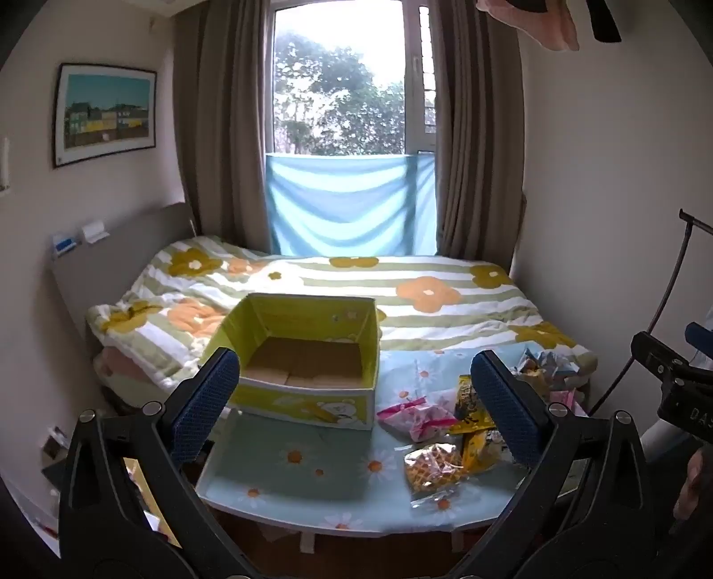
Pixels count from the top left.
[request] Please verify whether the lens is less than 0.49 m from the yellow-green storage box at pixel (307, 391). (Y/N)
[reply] Y
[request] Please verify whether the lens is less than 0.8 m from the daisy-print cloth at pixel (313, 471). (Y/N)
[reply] Y
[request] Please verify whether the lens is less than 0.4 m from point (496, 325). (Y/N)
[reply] N
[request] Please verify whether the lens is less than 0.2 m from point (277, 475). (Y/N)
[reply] N
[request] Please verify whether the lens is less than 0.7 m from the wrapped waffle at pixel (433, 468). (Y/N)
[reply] Y
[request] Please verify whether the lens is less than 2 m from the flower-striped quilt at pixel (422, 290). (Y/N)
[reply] Y
